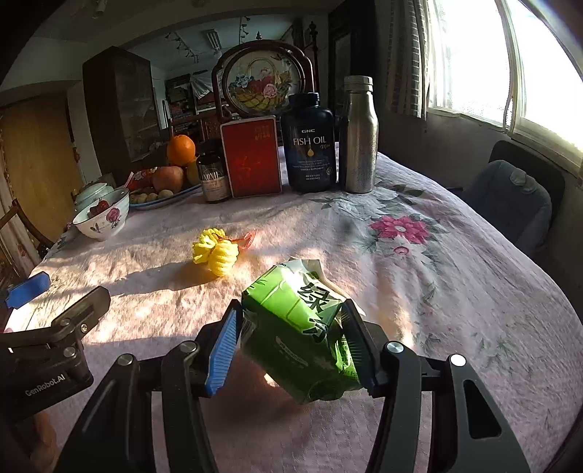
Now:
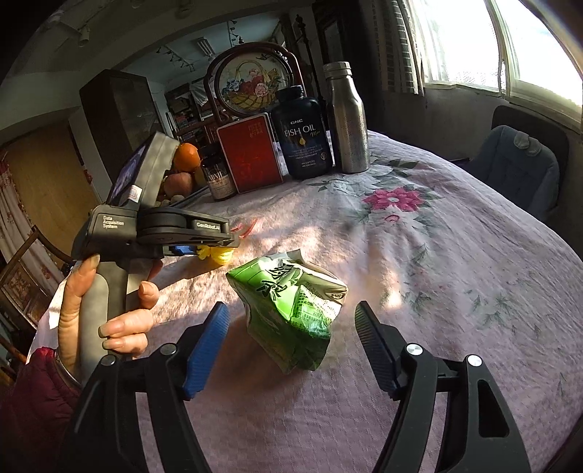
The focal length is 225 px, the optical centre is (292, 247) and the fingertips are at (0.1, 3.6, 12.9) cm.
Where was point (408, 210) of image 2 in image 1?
[415, 242]
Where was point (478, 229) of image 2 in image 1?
[482, 270]
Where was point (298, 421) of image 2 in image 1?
[310, 466]
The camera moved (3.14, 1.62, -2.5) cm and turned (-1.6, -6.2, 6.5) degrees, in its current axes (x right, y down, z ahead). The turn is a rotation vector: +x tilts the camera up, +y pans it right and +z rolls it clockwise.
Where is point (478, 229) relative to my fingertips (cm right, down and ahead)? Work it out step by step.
Match in image 1: (482, 270)
Lens distortion: too large to triangulate
Depth ~ 19.9 cm
Right of the camera ~ 22.1 cm
Down from the camera ~ -2.2 cm
From the fingertips = (right, down, depth) - fingertips = (22.1, -2.2, 19.9) - (0.1, 3.6, 12.9) = (22.0, -5.8, 7.0) cm
Between the fingers? no
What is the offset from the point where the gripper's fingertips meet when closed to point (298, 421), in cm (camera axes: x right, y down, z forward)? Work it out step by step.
Match in image 1: (310, 466)
Lens distortion: too large to triangulate
Depth ~ 11.4 cm
Right of the camera ~ 0.3 cm
Down from the camera ~ 11.4 cm
From the fingertips = (right, down, depth) - fingertips = (0.3, 11.4, 11.4) - (0.1, 3.6, 12.9) = (0.2, 7.8, -1.5) cm
Between the fingers? no
